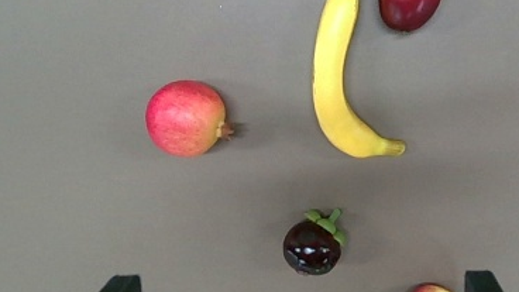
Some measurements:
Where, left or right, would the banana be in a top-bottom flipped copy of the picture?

right

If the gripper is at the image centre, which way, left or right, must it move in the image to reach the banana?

right

